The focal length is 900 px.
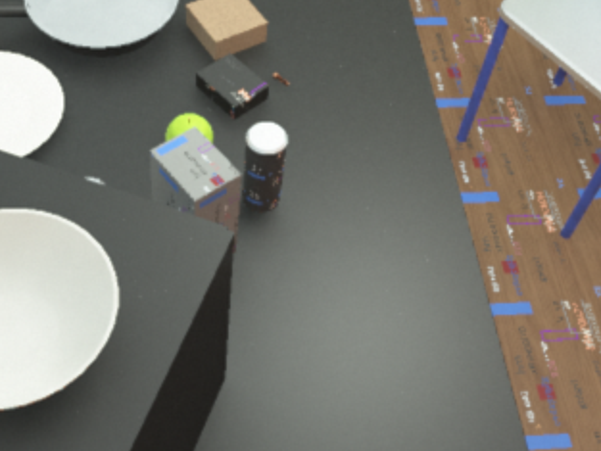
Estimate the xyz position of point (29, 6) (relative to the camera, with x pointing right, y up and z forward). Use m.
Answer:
(-0.421, 0.341, 1.379)

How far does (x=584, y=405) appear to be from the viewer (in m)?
2.04

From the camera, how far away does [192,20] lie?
1413 mm

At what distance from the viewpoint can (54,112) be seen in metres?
1.29

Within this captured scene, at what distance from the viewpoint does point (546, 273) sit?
2232 mm

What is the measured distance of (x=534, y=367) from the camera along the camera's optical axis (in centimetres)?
207.9

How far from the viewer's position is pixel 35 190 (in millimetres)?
846

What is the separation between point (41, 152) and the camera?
4.156ft

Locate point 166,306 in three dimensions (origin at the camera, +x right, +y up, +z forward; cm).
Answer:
(-11.9, -7.1, 78.8)

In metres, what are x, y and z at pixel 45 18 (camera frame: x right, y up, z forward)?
(-0.407, 0.331, 1.415)

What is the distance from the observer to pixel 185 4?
1470 mm

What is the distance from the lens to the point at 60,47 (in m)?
1.39
